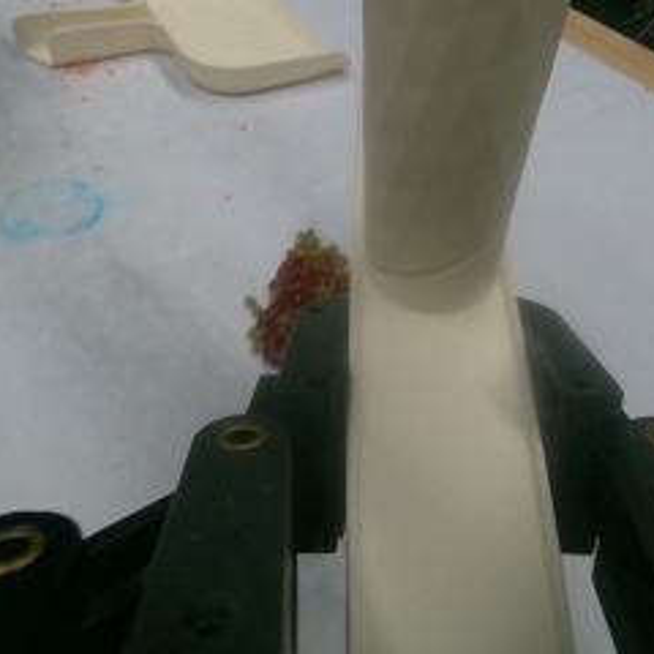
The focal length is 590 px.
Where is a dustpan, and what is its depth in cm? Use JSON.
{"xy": [241, 44], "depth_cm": 40.4}
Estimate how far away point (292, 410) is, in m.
0.080
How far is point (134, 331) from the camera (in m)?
0.250
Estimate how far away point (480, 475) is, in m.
0.081
